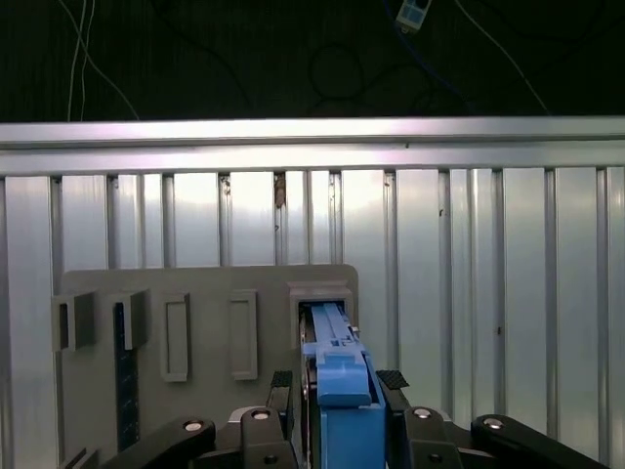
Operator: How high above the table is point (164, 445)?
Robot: Its height is 18.1 cm.
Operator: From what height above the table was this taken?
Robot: It's 27.9 cm up.
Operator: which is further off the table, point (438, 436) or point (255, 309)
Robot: Point (438, 436) is higher.
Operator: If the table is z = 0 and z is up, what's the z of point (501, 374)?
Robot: Its height is 0.0 cm.
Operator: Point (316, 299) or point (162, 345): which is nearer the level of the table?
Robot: Point (162, 345) is lower.
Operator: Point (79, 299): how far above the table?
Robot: It's 2.5 cm up.
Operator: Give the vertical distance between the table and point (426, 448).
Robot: Its height is 18.7 cm.
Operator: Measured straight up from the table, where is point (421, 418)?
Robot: It's 17.2 cm up.
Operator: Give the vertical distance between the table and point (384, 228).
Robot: Its height is 0.0 cm.
